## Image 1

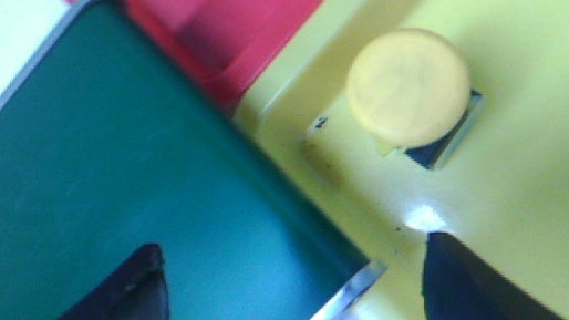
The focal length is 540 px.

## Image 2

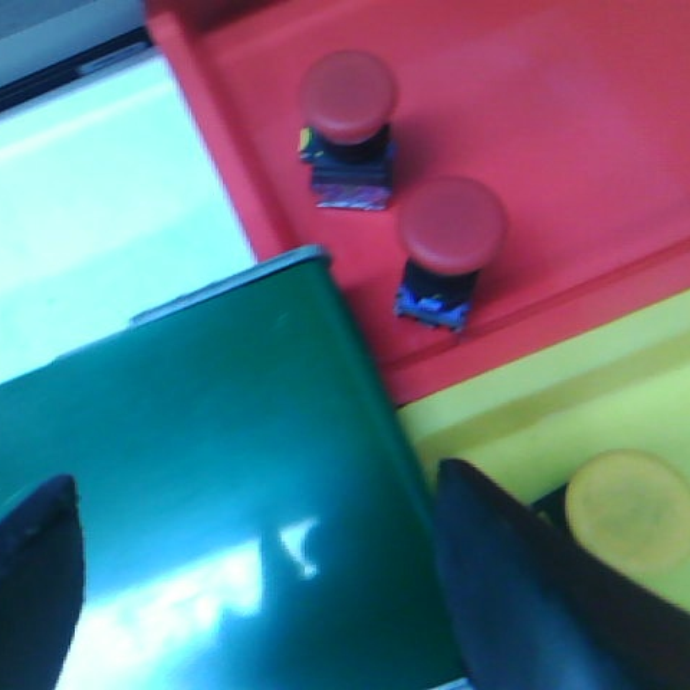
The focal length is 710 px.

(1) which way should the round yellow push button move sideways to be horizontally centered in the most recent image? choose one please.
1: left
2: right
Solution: 1
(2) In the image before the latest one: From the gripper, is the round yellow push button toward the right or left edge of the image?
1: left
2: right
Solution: 2
